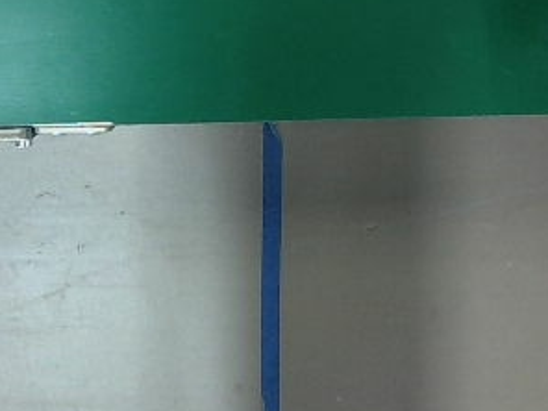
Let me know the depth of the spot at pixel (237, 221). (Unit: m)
0.452
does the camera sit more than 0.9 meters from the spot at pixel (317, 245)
no
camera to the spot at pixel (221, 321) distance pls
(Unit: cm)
46.6
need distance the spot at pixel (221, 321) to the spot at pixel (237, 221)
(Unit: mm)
56
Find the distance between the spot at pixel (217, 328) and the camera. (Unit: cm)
46.7
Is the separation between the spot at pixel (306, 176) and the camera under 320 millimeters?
no
